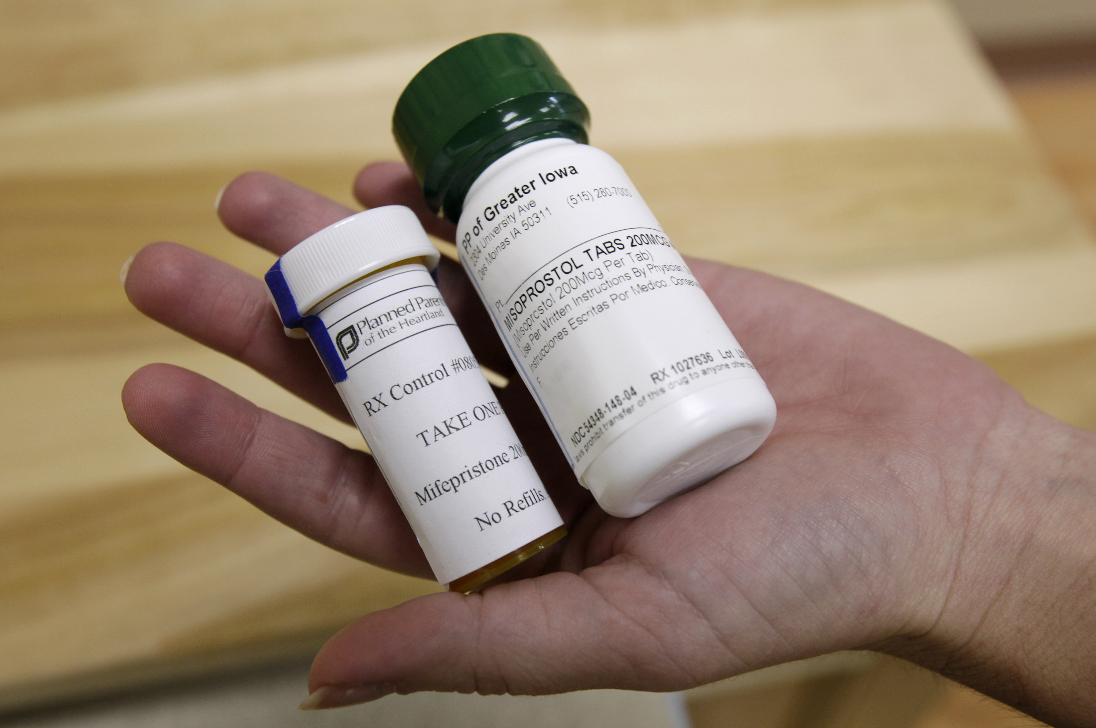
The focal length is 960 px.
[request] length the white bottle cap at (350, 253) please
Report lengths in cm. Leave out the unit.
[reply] 2.9
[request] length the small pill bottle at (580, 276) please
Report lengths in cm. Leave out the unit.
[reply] 8.8
